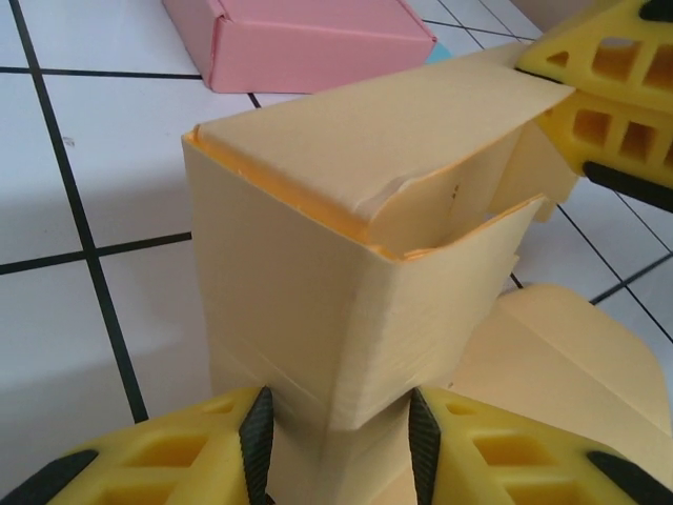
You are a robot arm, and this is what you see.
- Do you think the point at (546, 392) or the point at (196, 74) is closer to the camera? Tell me briefly.
- The point at (546, 392), it seems.
- I'd like the distance from the camera to the point at (160, 75). Answer in a sentence.
- I'd estimate 215 mm.
- Which is closest to the camera between the point at (191, 301) and the point at (651, 139)? Tell me briefly.
- the point at (651, 139)
- Distance from the point at (503, 102) to the point at (546, 392)? Tell me briefly.
- approx 147 mm
